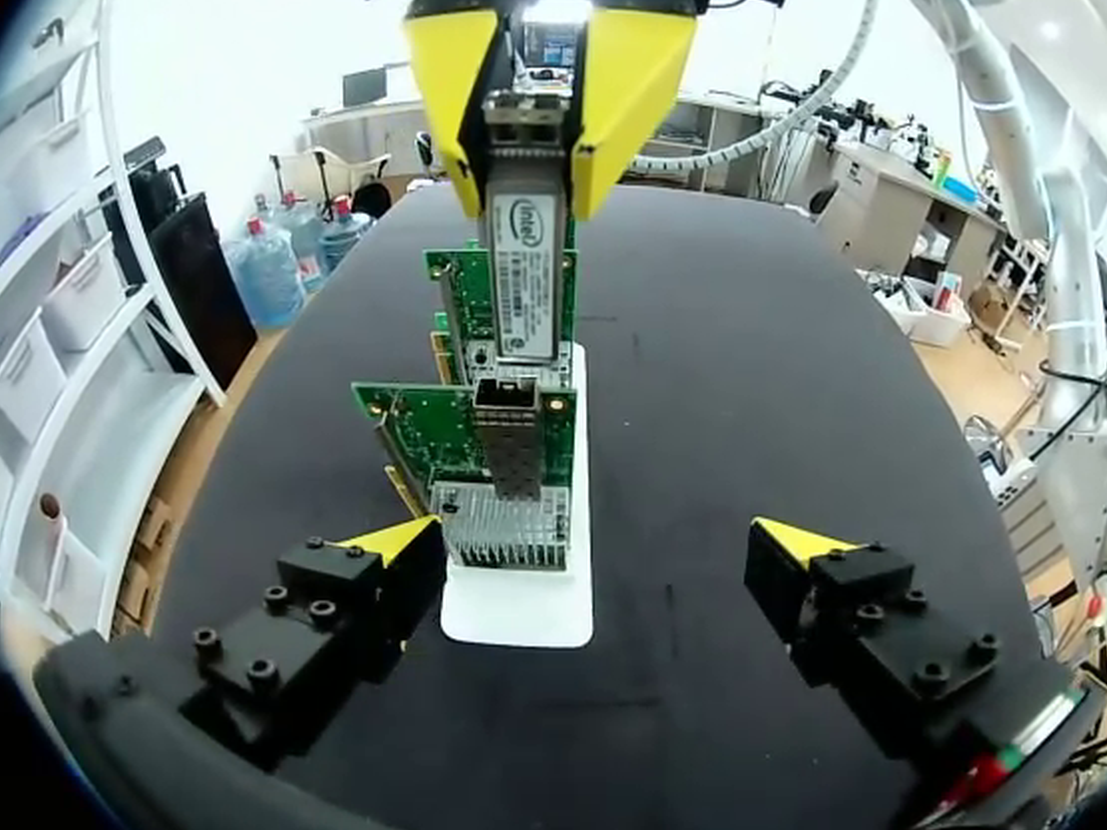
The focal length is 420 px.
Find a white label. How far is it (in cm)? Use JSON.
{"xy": [523, 220], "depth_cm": 8.2}
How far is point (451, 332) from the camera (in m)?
0.18
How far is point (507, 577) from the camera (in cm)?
20.5
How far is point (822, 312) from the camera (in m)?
0.42
